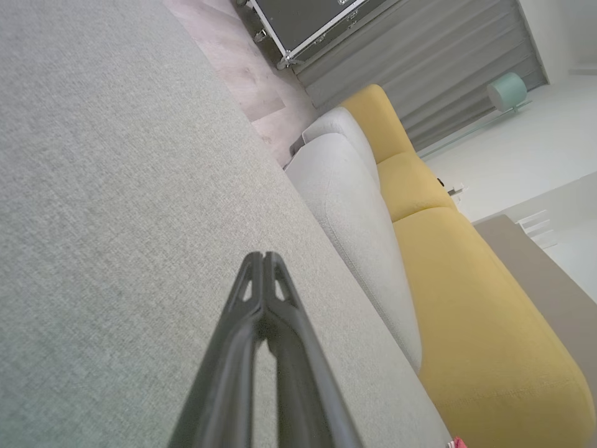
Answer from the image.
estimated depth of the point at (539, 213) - 1.76 m
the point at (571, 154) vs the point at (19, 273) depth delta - 1.85 m
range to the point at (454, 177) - 2.56 m
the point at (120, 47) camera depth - 0.22 m
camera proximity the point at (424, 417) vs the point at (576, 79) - the point at (424, 417)
